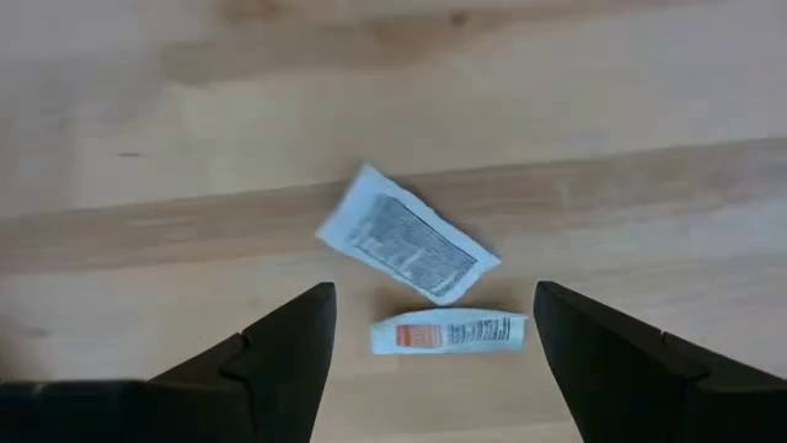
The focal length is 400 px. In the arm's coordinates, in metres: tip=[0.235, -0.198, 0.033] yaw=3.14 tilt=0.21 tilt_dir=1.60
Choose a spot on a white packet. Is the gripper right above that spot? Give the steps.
White packet: pixel (384, 228)
Going straight down, the gripper lands at: (425, 230)
Error right in the image ≈ -0.014 m
Error up in the image ≈ 0.001 m
Image right, in the arm's axes = (cos(yaw), sin(yaw)) = (cos(3.14), sin(3.14)) = (-1.000, 0.002)
Image up, in the arm's axes = (-sin(yaw), cos(yaw)) = (-0.002, -1.000)
Move = error right · image right + error up · image up = -0.014 · (-1.000, 0.002) + 0.001 · (-0.002, -1.000) = (0.014, -0.001) m
Goal = tip + move = (0.235, -0.198) + (0.014, -0.001) = (0.249, -0.199) m
Distance to move = √(0.014² + (-0.001)²) = 0.014 m
Lined up (within 0.02 m)? 0.014 < 0.02, so yes
